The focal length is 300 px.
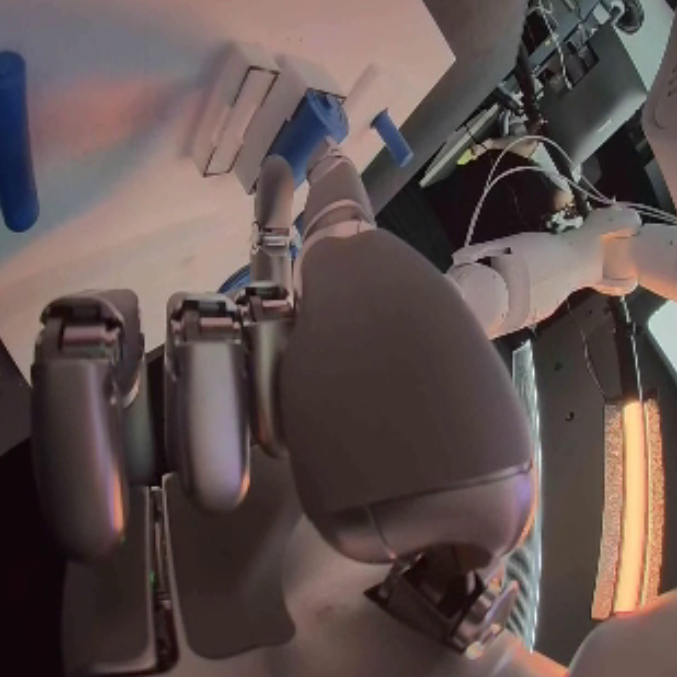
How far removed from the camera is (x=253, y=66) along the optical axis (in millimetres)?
89

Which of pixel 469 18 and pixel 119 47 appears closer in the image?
pixel 119 47

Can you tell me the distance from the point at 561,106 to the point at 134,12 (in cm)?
164.5

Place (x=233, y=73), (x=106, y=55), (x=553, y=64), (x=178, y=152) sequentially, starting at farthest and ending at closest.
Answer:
(x=553, y=64) > (x=178, y=152) > (x=233, y=73) > (x=106, y=55)

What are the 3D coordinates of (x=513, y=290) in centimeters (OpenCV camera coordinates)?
(24.7, -4.5, 37.5)

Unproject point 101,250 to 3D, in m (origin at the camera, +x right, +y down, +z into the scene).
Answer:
(-0.126, -0.032, 0.123)

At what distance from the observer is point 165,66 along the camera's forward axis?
7.3 cm

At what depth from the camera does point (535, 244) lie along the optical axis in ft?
1.247

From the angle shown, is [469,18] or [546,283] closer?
[469,18]

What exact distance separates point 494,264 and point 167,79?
16.46 inches

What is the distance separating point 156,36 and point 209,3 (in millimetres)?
20

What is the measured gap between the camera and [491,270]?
369 mm

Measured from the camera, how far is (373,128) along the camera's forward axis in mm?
239

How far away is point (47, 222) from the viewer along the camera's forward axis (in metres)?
0.081

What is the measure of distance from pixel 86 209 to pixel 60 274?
0.042m

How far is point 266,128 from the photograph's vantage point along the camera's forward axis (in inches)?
4.88

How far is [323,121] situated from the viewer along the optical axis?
0.121 metres

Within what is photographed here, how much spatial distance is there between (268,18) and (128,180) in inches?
3.33

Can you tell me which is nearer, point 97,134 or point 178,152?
point 97,134

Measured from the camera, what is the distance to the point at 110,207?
10.6cm

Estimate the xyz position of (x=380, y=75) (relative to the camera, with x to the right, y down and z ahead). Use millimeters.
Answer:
(34, -151, 178)

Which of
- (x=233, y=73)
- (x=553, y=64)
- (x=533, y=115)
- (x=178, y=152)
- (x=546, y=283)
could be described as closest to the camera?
(x=233, y=73)

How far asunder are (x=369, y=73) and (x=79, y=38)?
0.576 ft
